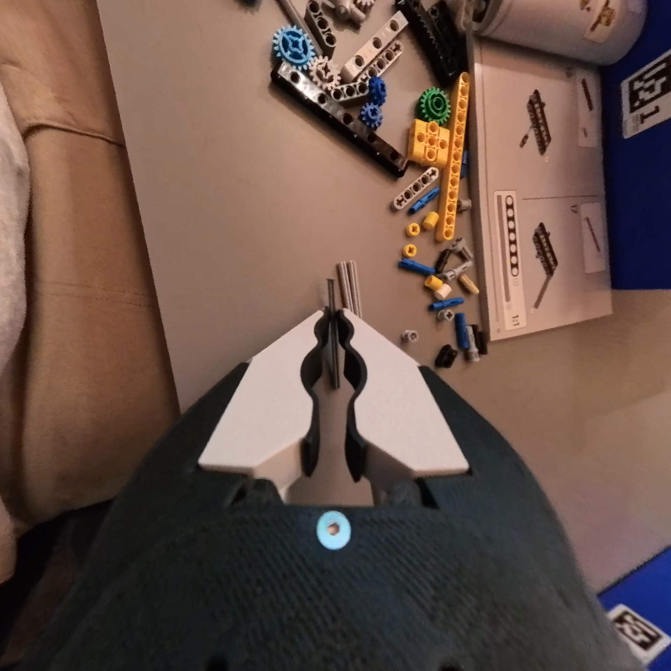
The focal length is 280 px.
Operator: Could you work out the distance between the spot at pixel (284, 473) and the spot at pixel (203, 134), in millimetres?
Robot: 162 millimetres.
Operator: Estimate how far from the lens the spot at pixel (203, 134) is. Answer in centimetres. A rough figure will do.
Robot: 14 centimetres.
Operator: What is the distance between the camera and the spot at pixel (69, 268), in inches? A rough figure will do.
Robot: 5 inches.
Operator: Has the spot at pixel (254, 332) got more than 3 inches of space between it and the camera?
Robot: Yes.
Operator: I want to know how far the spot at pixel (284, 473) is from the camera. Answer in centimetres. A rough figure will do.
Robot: 7 centimetres.
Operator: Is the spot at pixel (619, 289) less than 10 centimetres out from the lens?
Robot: No.
